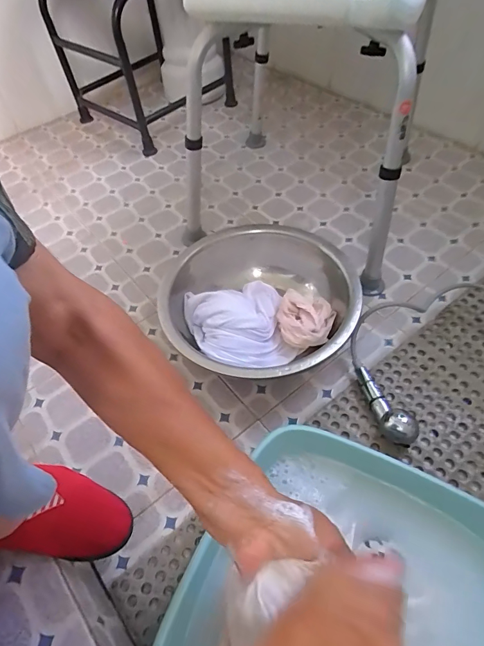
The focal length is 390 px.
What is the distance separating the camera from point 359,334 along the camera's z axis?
698 millimetres

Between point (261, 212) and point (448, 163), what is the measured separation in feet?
1.62

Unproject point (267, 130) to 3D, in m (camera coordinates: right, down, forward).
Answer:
(0.073, -0.556, 1.141)

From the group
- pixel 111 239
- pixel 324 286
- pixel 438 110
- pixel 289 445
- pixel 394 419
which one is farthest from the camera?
pixel 438 110

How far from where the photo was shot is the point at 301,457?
0.48 meters

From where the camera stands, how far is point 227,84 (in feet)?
3.70

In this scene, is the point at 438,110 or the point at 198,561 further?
the point at 438,110

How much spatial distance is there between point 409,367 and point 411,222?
381mm

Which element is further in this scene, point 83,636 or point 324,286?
point 324,286

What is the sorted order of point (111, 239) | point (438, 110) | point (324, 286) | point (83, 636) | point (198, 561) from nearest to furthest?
point (83, 636) < point (198, 561) < point (324, 286) < point (111, 239) < point (438, 110)

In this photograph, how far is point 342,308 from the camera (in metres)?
0.71

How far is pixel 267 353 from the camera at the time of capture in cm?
63.5

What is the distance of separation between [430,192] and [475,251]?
197 mm

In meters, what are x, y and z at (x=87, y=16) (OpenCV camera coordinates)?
(-0.421, -0.832, 1.071)

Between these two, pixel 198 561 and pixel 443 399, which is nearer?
pixel 198 561

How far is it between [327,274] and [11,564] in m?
0.62

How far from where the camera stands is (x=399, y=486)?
0.45 m

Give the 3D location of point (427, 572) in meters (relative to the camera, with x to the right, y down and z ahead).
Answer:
(0.191, 0.257, 0.403)

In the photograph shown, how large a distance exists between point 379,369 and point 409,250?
30.1cm

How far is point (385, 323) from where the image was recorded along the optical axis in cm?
69.6

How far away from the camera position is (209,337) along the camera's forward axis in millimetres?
643

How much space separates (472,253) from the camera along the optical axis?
0.78 metres

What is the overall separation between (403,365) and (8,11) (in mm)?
1274
